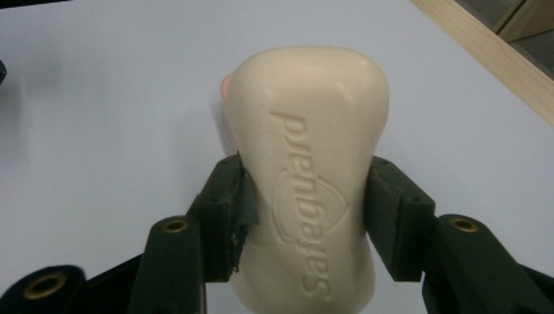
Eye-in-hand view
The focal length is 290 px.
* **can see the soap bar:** True.
